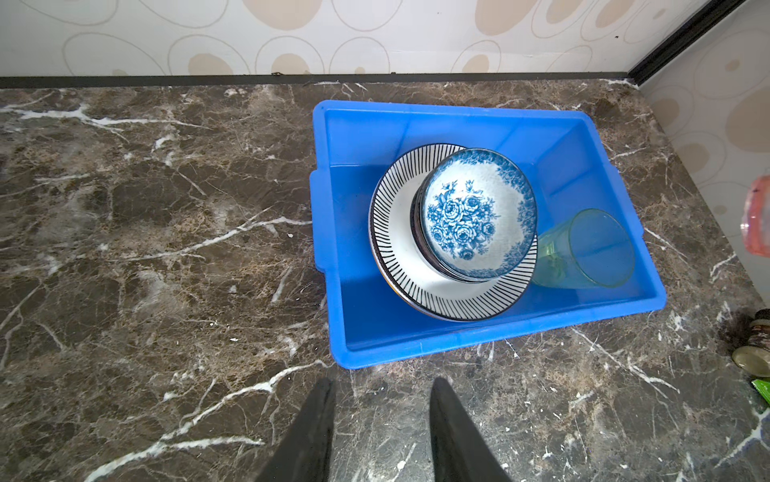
### Which way is the blue plastic bin at [365, 133] from the fingertips, left or right, and how far?
1.5 centimetres to the left

### Gripper-frame vertical error to the blue plastic bin at [365, 133]?
5.1 centimetres up

### Please report the left/right offset of the blue floral bowl at [474, 208] from the gripper.
10.7 centimetres to the right

### From this vantage point, how far off is the blue plastic bin at [365, 133]?
approx. 31.6 centimetres

### Would moving the gripper 16 centimetres in its pointing direction leave it still before the blue floral bowl at [474, 208]?
yep

